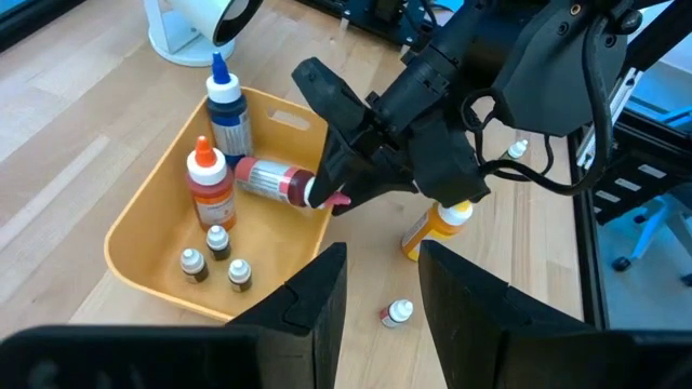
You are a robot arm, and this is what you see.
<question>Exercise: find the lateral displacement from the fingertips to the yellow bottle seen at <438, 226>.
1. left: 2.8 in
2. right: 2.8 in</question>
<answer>2</answer>
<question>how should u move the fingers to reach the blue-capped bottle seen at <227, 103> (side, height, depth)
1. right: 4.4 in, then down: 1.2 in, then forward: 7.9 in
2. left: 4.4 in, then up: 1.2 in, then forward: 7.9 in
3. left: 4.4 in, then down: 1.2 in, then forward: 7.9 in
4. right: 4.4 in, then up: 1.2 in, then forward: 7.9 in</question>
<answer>2</answer>
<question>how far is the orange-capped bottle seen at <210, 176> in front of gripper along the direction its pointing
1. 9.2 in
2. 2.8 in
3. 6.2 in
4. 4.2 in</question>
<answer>3</answer>
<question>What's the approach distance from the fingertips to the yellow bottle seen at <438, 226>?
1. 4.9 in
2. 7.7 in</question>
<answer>2</answer>
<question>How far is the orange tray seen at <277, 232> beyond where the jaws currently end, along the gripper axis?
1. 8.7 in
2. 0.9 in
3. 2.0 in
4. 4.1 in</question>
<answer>1</answer>
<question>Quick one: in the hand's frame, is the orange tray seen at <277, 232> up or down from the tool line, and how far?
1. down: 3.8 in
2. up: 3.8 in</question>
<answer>1</answer>
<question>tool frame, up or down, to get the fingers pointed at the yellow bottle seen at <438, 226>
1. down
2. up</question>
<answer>1</answer>
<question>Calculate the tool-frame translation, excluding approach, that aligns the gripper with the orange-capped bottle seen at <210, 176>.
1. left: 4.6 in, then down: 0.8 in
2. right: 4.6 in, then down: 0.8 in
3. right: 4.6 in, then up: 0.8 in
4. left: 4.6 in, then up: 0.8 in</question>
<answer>1</answer>
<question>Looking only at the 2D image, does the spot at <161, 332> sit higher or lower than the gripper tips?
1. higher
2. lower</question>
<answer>2</answer>
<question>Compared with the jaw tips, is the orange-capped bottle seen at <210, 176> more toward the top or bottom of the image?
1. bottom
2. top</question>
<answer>2</answer>
